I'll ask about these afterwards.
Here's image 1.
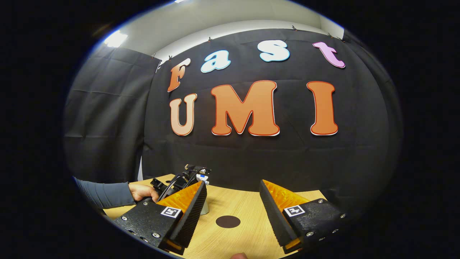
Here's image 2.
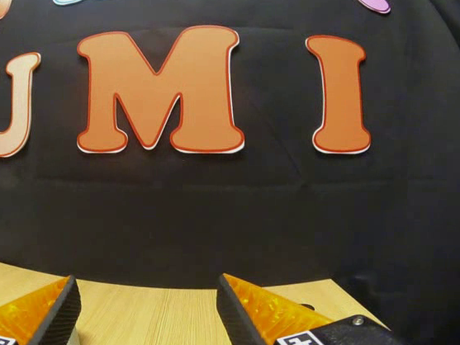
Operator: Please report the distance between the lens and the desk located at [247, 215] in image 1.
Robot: 33.4cm
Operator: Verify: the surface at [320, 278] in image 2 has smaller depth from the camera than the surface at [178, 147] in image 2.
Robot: no
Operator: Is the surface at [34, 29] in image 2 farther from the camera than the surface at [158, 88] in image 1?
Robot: no
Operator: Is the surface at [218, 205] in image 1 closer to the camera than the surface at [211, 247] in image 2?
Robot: yes
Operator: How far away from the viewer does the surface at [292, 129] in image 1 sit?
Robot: 45.4cm
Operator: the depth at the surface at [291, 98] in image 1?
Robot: 44.5cm
